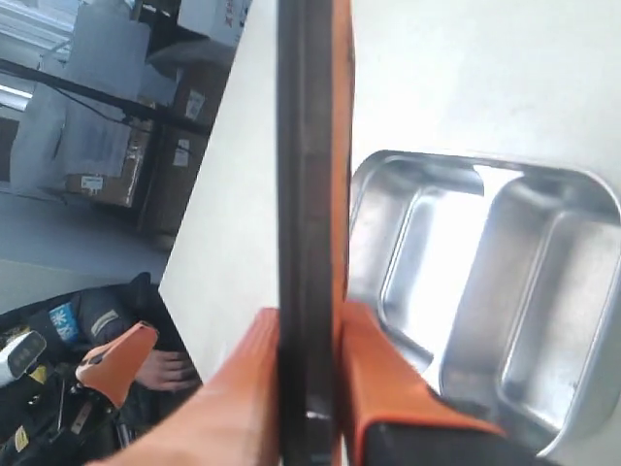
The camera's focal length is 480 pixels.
Ranking the lunch box at column 490, row 282 and the lid at column 308, row 175 by depth, the farther comes out as the lunch box.
Ranking the spot at column 94, row 346 and the spot at column 23, row 169 by depth, the farther comes out as the spot at column 23, row 169.
Ranking the spot at column 380, row 176 and the spot at column 455, row 428 by depth, the farther comes out as the spot at column 380, row 176.
Ranking the spot at column 136, row 71 and the spot at column 532, row 440 by depth, the farther comes out as the spot at column 136, row 71.
Measured point to point, the lunch box at column 490, row 282 and the lid at column 308, row 175 are 0.251 metres apart.
From the lens, the spot at column 119, row 228 is about 2.120 metres away.
